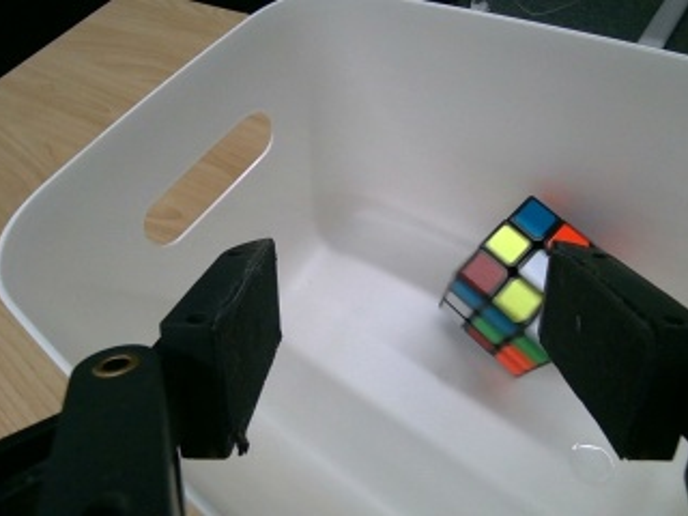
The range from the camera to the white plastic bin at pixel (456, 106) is 0.216 m.
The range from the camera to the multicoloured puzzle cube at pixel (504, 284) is 0.209 m.
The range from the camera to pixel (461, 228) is 0.280 m.
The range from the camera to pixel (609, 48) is 0.159 m.
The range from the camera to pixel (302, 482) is 0.238 m.
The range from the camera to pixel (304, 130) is 0.260 m.
